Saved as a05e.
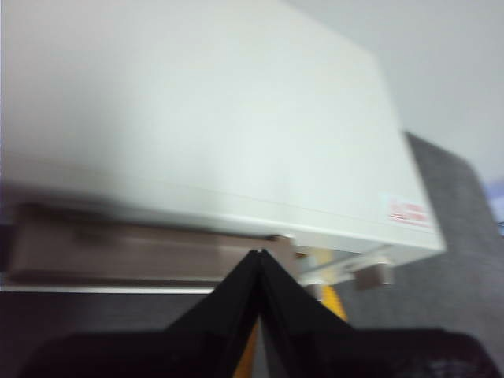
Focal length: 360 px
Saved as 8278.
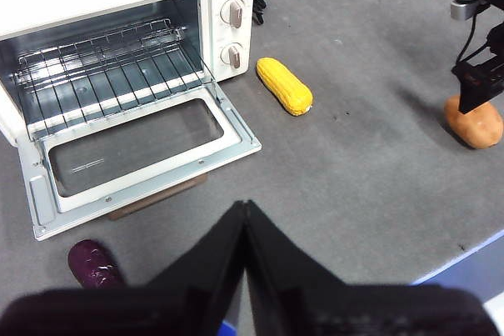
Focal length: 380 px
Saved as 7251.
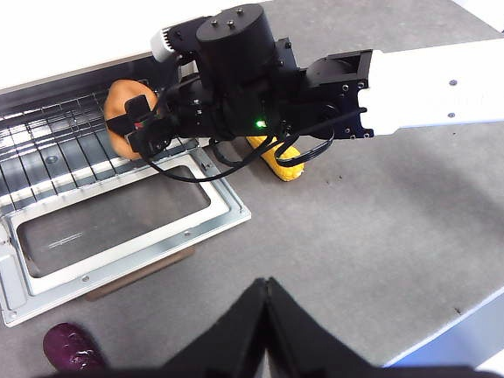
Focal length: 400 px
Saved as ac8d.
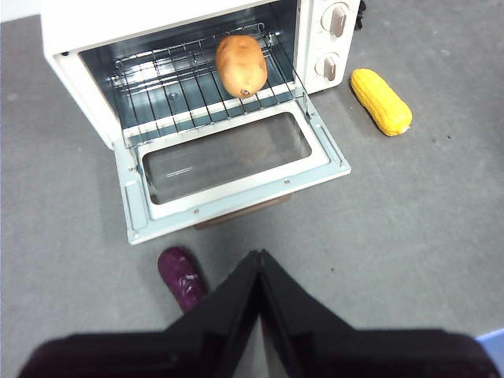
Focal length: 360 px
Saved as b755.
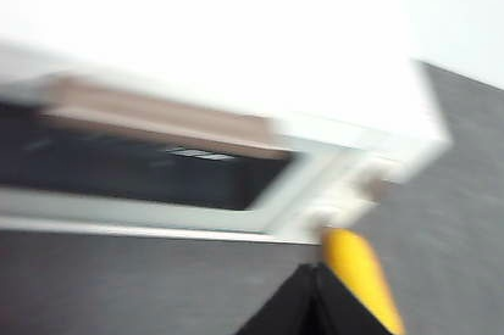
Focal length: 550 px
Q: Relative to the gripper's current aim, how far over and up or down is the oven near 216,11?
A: Just 61 millimeters left and 42 millimeters up.
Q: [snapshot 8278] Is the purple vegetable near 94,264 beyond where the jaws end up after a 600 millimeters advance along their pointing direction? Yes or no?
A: No
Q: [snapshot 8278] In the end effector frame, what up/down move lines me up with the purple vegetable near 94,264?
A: About 206 millimeters down.
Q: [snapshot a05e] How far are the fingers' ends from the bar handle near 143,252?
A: 59 millimeters away.
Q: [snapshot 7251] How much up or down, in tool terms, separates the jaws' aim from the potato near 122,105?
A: That's 23 millimeters up, gripper frame.
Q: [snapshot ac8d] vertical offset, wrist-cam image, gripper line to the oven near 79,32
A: Go 93 millimeters up.
